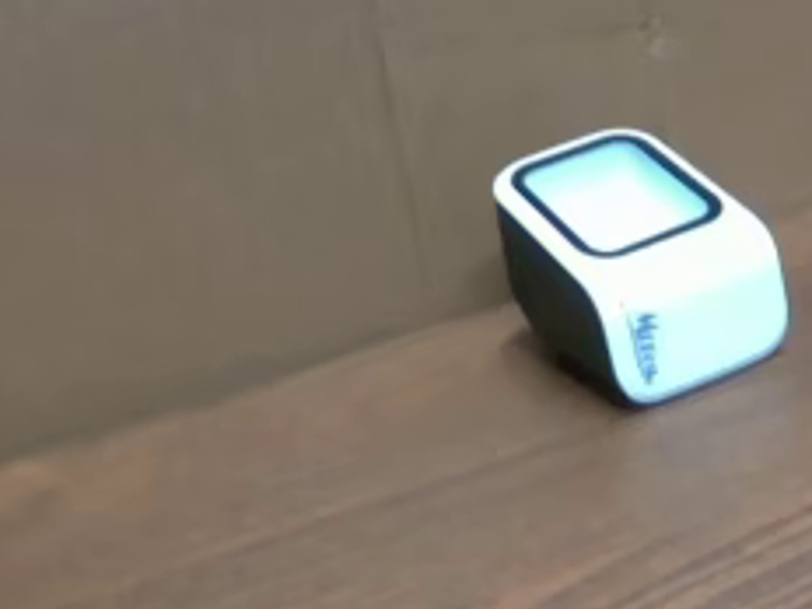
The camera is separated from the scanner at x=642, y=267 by 49 centimeters.
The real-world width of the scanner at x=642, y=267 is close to 11 centimeters.
